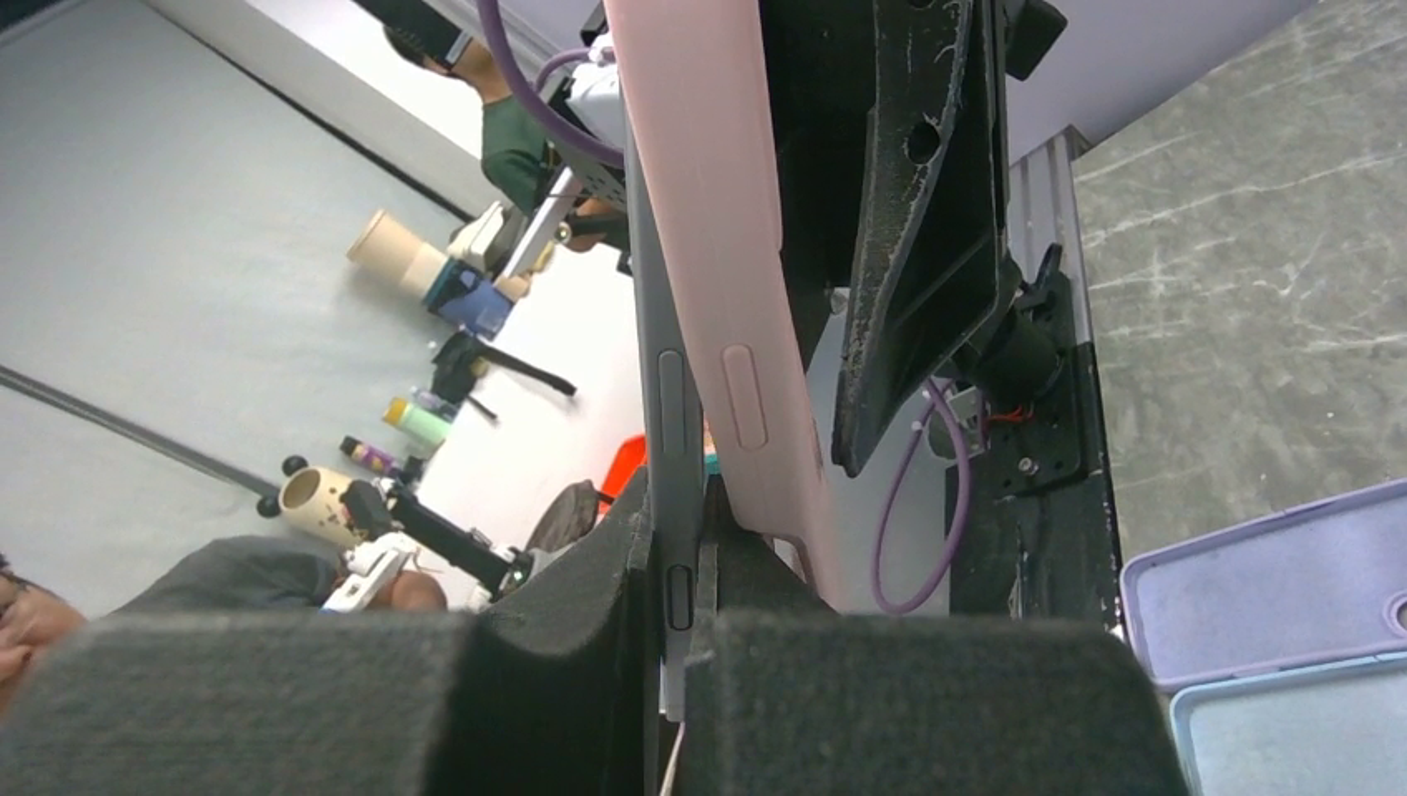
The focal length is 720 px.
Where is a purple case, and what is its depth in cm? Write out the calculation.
Pixel: (1268, 597)
Endpoints: (1260, 519), (1287, 666)
Span in the image = sqrt((1287 - 1260)**2 + (666 - 519)**2) = 149 px
Physical span ~ 7.3 cm
Distance from the camera = focal length * physical span / span in the image = 720 * 7.3 / 149 = 35.3 cm
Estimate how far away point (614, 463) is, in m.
2.721
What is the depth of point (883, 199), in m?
0.174
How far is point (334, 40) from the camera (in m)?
2.833
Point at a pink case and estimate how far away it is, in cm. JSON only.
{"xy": [691, 62], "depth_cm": 6.9}
